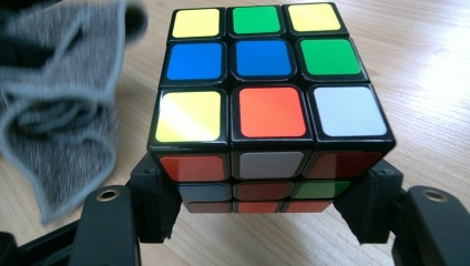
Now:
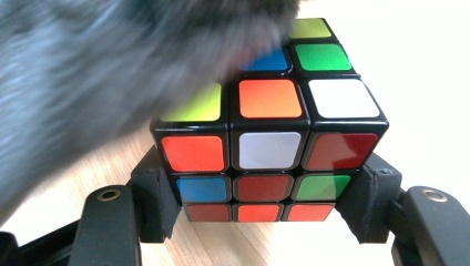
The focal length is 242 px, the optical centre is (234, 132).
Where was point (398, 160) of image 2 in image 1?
hidden
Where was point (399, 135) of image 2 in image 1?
hidden
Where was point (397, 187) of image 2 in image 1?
on the gripper
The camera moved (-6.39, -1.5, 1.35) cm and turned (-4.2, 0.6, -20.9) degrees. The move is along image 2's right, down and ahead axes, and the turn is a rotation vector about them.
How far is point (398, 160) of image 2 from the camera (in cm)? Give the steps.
Same point in image 1: hidden, so can't triangulate
Depth: about 17.1 cm
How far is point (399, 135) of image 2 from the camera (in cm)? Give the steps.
Same point in image 1: hidden, so can't triangulate
Depth: about 18.3 cm
